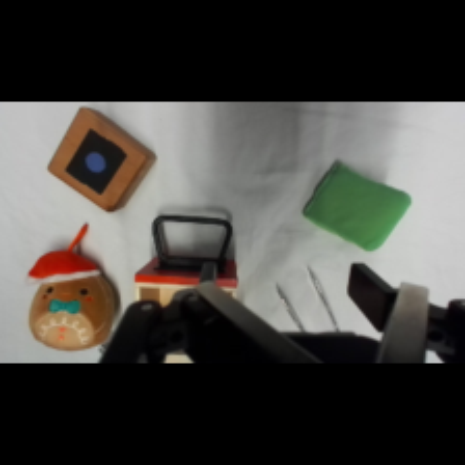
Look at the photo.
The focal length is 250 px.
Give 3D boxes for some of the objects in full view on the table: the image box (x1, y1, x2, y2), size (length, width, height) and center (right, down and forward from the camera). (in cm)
- green pouch: [303, 162, 411, 251], [8.6, 8.2, 6.9], [15.4, -3.4, 32.7] cm
- gingerbread plush toy: [29, 224, 116, 351], [15.0, 8.7, 7.7], [-22.1, 8.1, 34.8] cm

